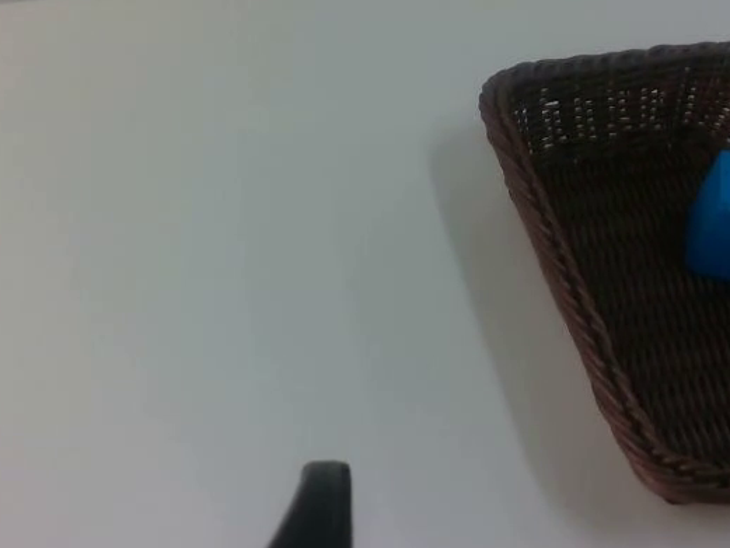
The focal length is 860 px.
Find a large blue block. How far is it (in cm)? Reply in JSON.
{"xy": [729, 219], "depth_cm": 45.7}
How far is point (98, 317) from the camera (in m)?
0.504
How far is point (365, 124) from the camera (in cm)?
61.1
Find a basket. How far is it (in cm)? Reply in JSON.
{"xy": [568, 283], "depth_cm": 42.3}
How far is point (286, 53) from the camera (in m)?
0.668
